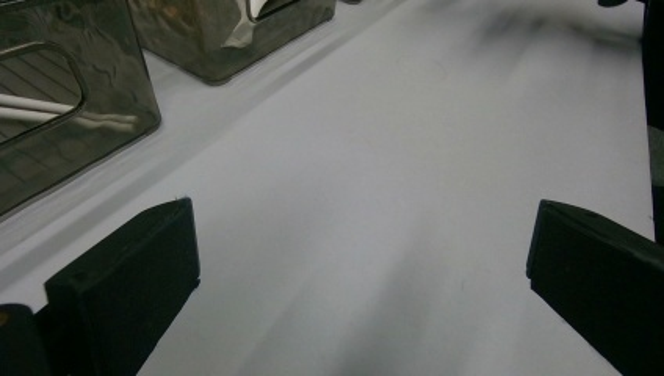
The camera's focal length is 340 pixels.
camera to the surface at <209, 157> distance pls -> Approximately 18.3 cm.
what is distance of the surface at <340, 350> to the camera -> Approximately 13.0 cm.
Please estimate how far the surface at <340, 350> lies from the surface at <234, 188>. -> Approximately 9.2 cm.
